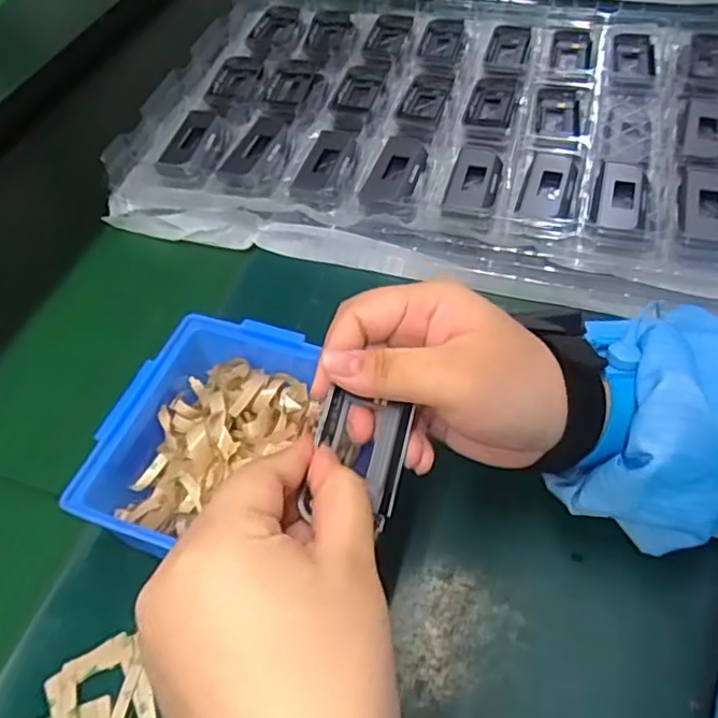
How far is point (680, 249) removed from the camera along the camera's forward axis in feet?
1.32

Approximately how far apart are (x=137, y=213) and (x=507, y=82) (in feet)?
1.09

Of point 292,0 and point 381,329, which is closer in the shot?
point 381,329

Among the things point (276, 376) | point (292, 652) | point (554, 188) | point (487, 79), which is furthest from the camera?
point (487, 79)

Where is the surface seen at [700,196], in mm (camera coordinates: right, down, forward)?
(245, -117, 422)

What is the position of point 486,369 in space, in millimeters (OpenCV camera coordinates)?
(55, 3, 267)

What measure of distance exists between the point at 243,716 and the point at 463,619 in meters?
0.17

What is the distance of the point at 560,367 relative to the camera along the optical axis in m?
0.28

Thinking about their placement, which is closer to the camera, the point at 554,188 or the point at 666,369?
the point at 666,369

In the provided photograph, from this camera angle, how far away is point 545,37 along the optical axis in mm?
549

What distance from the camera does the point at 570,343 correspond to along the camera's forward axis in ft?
0.98

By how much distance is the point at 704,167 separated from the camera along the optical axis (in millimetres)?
435

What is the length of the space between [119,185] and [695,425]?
0.45 m

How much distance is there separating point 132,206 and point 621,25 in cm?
46.5

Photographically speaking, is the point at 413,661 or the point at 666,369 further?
the point at 413,661

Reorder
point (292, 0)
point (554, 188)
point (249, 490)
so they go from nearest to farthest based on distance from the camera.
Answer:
point (249, 490) → point (554, 188) → point (292, 0)

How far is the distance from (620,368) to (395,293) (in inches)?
4.38

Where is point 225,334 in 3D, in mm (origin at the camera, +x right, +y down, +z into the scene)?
(-76, -16, 374)

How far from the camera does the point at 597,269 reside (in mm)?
418

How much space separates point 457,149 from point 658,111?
0.17 meters

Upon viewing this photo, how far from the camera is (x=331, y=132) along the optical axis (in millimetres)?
512

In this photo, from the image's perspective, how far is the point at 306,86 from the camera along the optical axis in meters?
0.56

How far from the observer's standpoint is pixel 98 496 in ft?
1.09
